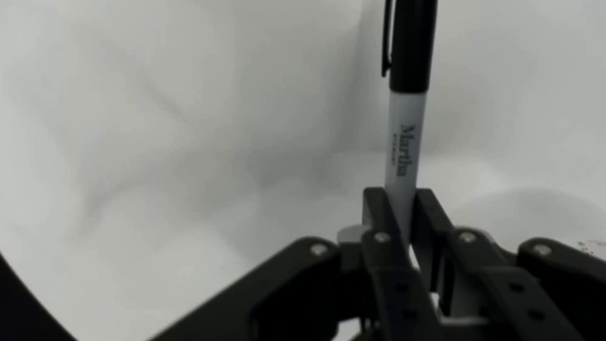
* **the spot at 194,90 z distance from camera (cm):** 26.3
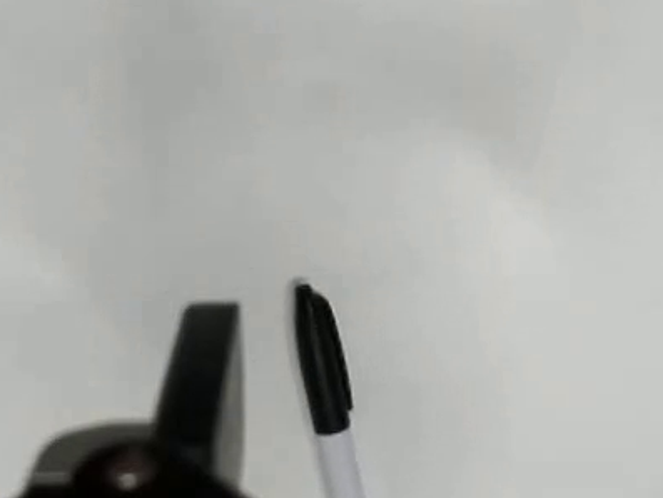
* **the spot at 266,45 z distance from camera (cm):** 42.4
